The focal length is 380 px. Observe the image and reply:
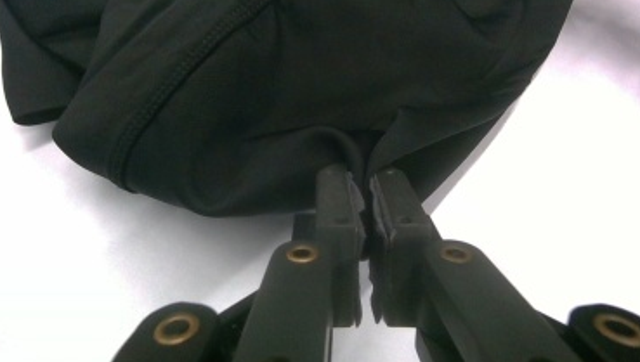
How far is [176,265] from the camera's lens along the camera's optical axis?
0.137m

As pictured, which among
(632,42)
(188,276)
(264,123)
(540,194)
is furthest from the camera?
(632,42)

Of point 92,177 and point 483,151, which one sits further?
point 483,151

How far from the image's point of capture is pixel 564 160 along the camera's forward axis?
208 millimetres

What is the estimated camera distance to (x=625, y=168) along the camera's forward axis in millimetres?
217

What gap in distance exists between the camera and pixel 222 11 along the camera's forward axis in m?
0.094

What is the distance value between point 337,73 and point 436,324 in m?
0.081

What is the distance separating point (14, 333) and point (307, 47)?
0.415 feet

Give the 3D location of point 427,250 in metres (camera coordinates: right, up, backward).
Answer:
(0.021, -0.013, -0.072)

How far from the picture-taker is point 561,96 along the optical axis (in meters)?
0.233

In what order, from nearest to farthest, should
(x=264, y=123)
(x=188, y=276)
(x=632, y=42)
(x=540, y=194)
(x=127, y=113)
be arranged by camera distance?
(x=127, y=113) < (x=264, y=123) < (x=188, y=276) < (x=540, y=194) < (x=632, y=42)

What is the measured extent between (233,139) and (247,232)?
49mm

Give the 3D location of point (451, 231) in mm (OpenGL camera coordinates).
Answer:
(60, -23, -171)

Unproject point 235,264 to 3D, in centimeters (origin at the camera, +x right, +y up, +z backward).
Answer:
(-3.2, -3.1, -14.2)

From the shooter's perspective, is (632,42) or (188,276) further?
(632,42)

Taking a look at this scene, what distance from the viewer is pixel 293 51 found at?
11.2 centimetres

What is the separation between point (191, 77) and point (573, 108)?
9.21 inches

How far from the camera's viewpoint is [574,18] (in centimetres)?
27.6

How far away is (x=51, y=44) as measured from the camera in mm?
145

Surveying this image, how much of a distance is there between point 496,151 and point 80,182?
193mm

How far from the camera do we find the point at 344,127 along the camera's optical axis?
12.3 cm

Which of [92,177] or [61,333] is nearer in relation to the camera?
[61,333]

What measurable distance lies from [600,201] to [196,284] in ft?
0.682
